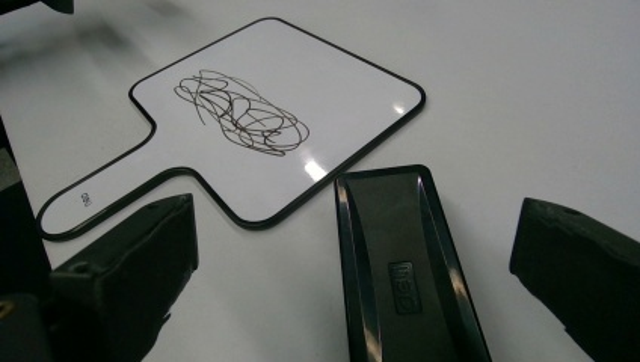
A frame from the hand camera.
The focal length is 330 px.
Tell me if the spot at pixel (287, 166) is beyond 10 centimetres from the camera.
yes
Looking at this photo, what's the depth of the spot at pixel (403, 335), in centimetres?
~11.8 centimetres
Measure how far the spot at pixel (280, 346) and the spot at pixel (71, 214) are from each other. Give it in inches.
~6.3 inches
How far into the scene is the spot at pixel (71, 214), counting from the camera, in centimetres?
~20.5 centimetres
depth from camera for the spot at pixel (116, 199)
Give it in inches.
~8.2 inches
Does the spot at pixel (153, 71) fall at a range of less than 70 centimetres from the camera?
yes
